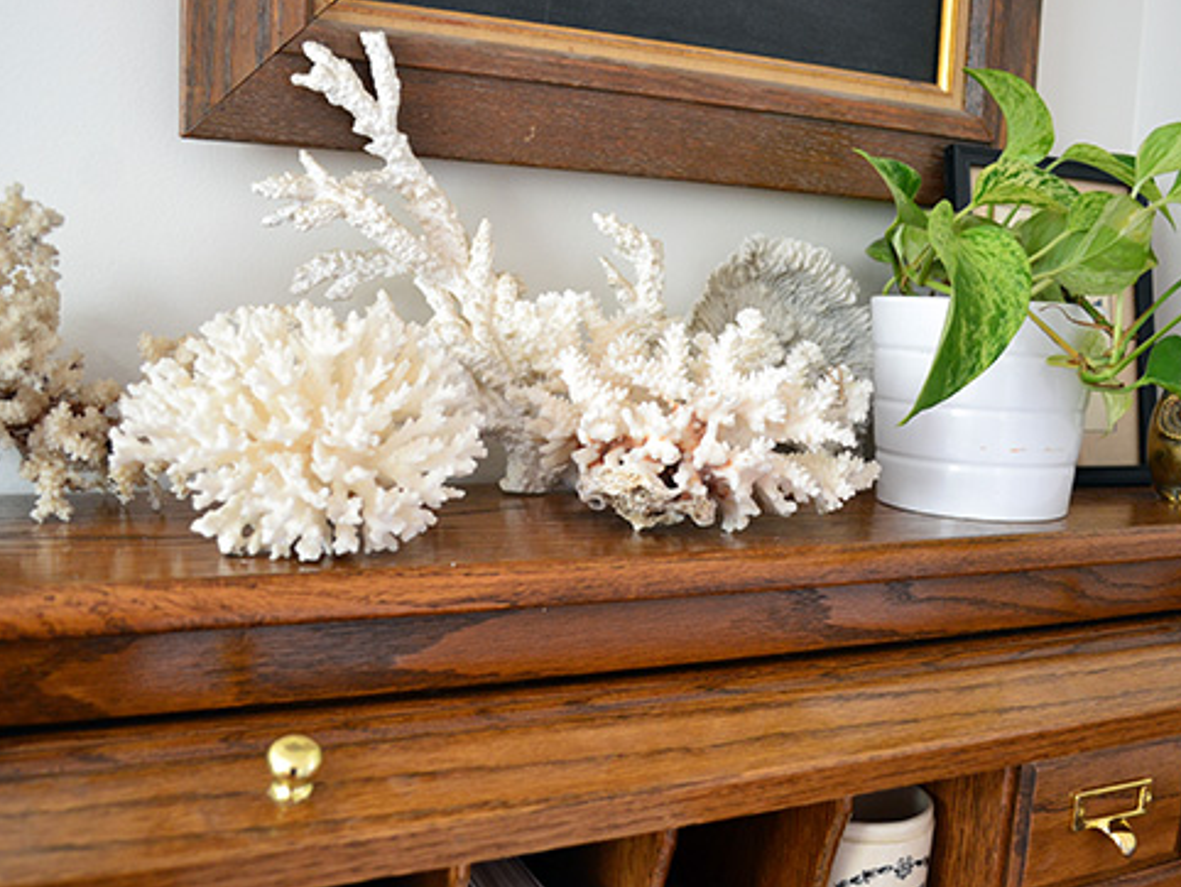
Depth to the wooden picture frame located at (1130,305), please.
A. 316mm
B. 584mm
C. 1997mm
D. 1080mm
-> D
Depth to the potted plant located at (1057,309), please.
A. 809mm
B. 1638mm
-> A
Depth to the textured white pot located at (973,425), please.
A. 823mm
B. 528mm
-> A
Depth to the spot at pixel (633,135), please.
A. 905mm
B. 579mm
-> A
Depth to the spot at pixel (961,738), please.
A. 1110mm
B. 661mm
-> B
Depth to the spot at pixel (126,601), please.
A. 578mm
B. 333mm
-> A
